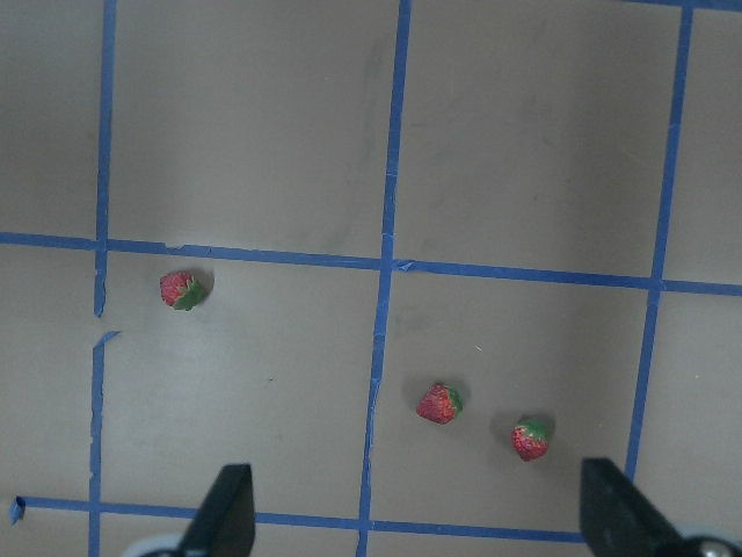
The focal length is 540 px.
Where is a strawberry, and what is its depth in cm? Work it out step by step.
Position in the image: (438, 406)
Edge pixels: (424, 396), (458, 413)
Size in pixels = √((458 − 424)² + (413 − 396)²) = 38 px
Physical size ≈ 3.2 cm
Distance from the camera = focal length × physical size / size in pixels = 540 × 3.2 / 38 = 45.5 cm
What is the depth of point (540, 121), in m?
0.455
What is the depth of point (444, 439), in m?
0.480
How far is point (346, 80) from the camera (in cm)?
45.0
